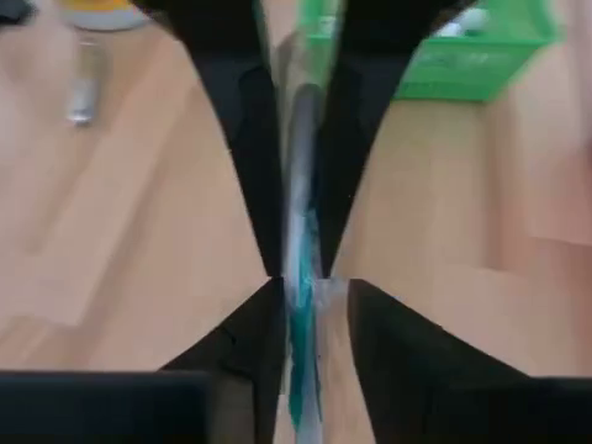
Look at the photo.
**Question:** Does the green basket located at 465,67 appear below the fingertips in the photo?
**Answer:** no

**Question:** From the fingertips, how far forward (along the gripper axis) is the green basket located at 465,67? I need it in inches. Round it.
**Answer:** 7

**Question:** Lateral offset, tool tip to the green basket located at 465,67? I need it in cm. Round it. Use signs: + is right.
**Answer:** +10

